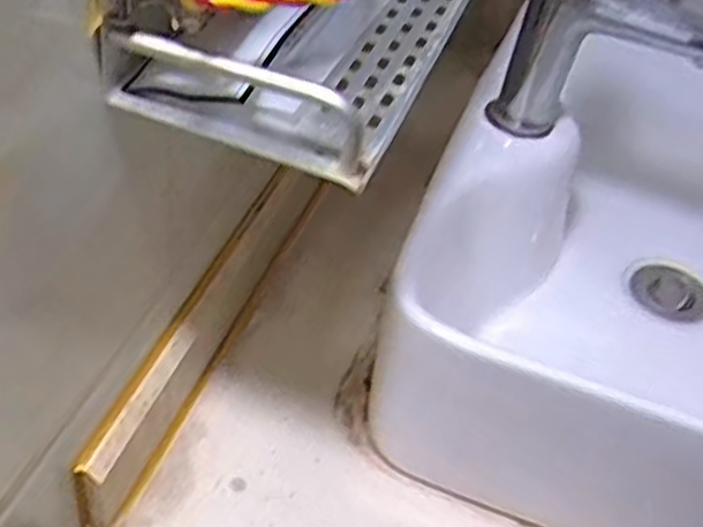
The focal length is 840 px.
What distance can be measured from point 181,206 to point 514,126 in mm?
252

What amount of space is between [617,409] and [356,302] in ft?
0.959

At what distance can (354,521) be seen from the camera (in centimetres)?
50.8

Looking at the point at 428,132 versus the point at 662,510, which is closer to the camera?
the point at 662,510

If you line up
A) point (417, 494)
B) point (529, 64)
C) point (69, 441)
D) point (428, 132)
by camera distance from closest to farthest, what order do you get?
point (69, 441)
point (417, 494)
point (529, 64)
point (428, 132)

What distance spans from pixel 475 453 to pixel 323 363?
0.206m

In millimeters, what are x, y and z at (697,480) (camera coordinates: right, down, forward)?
(174, 110, 446)

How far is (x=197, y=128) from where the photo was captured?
352 mm

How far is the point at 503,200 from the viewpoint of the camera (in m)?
0.631

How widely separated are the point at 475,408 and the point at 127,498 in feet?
0.700

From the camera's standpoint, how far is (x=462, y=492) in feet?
1.737

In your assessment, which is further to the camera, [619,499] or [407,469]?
[407,469]

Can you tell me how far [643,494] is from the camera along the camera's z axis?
0.466 m

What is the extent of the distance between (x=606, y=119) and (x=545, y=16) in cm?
21.3

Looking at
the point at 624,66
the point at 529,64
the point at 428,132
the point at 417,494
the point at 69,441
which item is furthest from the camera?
the point at 428,132

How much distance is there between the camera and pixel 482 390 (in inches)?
18.38

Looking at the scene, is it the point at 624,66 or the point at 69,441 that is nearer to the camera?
the point at 69,441

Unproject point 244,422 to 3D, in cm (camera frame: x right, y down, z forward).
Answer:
(-7.0, 10.5, 55.2)

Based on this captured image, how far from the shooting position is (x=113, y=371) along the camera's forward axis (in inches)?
18.39

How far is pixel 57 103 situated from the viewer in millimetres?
364

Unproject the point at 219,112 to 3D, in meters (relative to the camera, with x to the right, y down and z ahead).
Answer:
(-0.057, -0.065, 0.357)

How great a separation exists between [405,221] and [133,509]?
343 mm

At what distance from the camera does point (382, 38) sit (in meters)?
0.436
